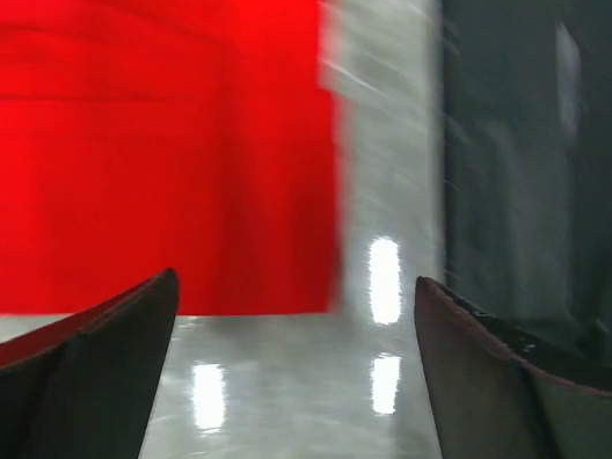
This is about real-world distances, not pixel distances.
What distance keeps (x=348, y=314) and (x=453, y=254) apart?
0.064 m

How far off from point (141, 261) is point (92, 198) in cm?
3.9

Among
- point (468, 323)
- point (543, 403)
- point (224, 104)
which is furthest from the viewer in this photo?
point (224, 104)

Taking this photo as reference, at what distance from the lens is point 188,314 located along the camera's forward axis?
23.2cm

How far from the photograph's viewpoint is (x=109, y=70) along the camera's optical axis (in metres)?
0.226

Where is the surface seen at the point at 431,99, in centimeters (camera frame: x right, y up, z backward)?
(6.6, 6.8, -23.7)

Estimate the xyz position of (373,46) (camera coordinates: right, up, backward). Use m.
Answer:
(0.035, 0.095, -0.235)

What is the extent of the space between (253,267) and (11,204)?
123 mm

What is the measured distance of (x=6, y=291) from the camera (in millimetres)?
225

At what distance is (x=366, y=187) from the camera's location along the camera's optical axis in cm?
23.6

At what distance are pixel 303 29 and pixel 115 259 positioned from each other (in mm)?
150

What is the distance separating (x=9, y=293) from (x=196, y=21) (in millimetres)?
165

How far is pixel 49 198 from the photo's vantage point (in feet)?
0.736

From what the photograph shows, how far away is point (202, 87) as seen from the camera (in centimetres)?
22.8

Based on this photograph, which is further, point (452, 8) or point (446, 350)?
point (452, 8)

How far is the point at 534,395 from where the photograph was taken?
6.9cm

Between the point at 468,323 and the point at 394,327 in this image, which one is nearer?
the point at 468,323

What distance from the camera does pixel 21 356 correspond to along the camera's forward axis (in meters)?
0.080

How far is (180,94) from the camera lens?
22.8 cm

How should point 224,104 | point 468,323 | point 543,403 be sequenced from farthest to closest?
point 224,104 > point 468,323 > point 543,403

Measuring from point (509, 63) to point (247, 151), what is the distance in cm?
14.4

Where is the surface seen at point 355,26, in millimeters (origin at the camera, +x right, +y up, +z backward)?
(26, 106, -235)
